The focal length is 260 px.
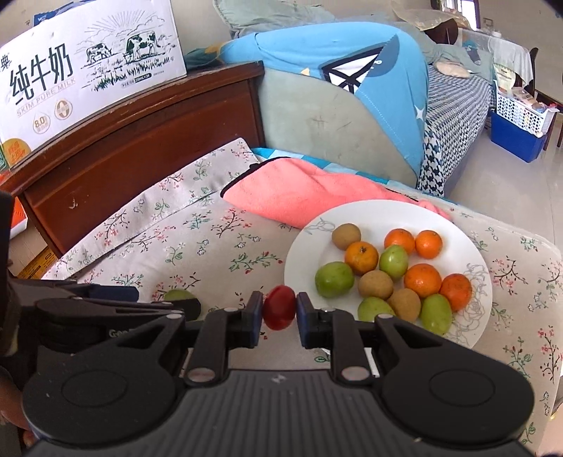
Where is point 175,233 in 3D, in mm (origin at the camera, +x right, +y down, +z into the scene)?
(-138, -4, 334)

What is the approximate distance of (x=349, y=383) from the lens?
0.054 meters

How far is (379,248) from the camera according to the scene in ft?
0.845

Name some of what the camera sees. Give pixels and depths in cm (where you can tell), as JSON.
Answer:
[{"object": "white plate", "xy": [303, 253], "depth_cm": 25.5}, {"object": "milk carton box", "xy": [81, 67]}, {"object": "small red fruit", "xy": [280, 307], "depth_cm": 12.9}, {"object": "green fruit", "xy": [178, 294]}]

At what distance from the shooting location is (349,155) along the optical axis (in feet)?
1.361

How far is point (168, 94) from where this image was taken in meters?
0.328

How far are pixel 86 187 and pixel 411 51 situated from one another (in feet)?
1.627

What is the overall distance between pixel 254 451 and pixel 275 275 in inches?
8.78

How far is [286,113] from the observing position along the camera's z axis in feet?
1.500

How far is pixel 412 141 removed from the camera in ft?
1.061

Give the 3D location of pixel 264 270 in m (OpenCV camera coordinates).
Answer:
(-0.014, 0.034, 0.265)

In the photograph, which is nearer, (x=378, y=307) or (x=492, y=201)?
(x=378, y=307)

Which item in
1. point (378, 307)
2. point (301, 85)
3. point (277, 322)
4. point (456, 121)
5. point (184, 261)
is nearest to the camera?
point (277, 322)

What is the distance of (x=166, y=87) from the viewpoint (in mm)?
322

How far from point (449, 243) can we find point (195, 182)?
14.48 inches

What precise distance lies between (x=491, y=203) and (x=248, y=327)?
1.121m

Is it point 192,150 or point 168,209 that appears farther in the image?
point 192,150

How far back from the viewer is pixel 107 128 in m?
0.287
